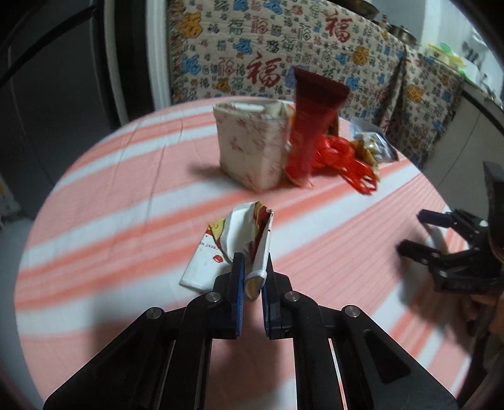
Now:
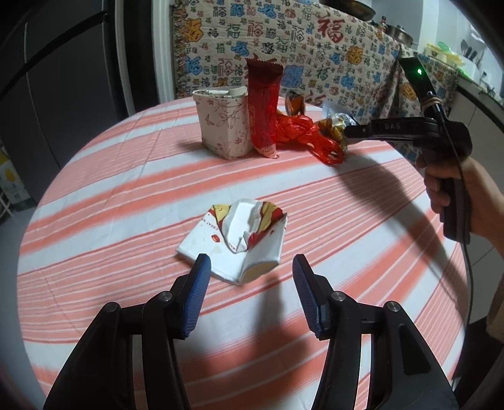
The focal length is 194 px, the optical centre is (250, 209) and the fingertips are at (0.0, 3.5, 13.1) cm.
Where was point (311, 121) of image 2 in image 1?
[349, 145]
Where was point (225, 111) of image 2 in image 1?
[262, 136]
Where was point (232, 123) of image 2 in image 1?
[269, 152]
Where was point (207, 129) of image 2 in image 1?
[231, 154]
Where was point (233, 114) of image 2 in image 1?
[272, 141]
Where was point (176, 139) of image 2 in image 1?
[186, 160]
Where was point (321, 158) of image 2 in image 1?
[354, 184]
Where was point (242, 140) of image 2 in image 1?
[276, 170]
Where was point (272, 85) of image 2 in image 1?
[331, 110]
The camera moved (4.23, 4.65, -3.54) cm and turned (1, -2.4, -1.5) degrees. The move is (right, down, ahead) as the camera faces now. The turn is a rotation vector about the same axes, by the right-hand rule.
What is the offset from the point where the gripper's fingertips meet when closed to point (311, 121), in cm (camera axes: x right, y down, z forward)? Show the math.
In image 1: (349, 145)
Lens distortion: too large to triangulate
Depth ≈ 22.2 cm
Right of the camera ≈ 7.8 cm
Down from the camera ≈ -11.2 cm
Offset = (right, down, depth) − fingertips = (7.8, -11.2, 22.2) − (0.0, 3.5, 13.1) = (7.8, -14.7, 9.1) cm
Between the fingers? no
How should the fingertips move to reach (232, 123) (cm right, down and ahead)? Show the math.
In image 1: (269, 152)
Lens distortion: small
With the camera's turn undone = (269, 152) rotated by (-1, 2.4, 1.5) degrees = (279, 156)
Parallax in x = 279 − 232 = 47 px
Pixels from centre = 279 − 250 = 29 px
Depth = (focal length × move right − pixels from centre × move ahead) ÷ parallax = (194 × 4.23 − 29 × (-3.54)) ÷ 47 = (820.62 − (-102.66)) ÷ 47 = 923.28 ÷ 47 = 19.6 cm
Right of the camera ≈ -2.0 cm
Down from the camera ≈ -9.4 cm
Offset = (right, down, depth) − fingertips = (-2.0, -9.4, 19.6) − (0.0, 3.5, 13.1) = (-2.0, -12.9, 6.5) cm
Between the fingers? no
